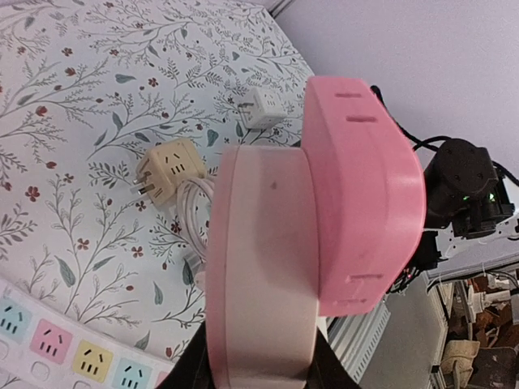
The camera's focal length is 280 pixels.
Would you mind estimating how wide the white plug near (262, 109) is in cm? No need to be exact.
Something like 7 cm.

